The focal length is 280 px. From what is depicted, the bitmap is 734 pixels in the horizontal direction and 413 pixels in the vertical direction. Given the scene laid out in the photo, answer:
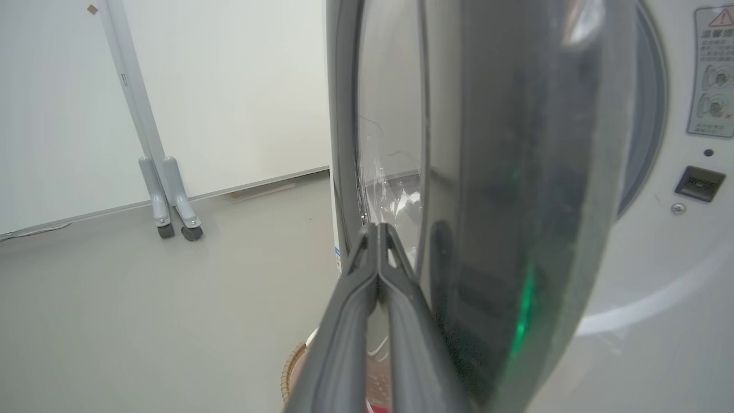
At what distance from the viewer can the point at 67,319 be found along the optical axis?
64.9cm

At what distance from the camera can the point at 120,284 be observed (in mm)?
771

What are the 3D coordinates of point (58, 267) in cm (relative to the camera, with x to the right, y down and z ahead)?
(-95.1, 11.5, 81.6)

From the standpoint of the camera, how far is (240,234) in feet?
3.345

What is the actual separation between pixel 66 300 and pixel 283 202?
2.468ft

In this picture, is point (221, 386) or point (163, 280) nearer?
point (221, 386)

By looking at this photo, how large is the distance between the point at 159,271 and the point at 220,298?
0.855 feet

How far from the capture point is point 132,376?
53.7cm

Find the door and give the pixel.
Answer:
[516, 172]

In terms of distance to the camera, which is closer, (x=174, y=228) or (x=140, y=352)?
(x=140, y=352)

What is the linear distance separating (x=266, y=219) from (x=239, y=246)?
194 mm

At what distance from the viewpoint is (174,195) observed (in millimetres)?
973

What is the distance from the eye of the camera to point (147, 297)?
729 millimetres

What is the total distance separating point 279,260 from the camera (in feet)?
2.844

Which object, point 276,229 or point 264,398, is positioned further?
point 276,229

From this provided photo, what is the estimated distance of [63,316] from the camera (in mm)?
656

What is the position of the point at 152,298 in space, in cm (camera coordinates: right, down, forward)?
(-57.0, 18.2, 73.0)

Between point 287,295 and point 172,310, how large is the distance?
11.32 inches
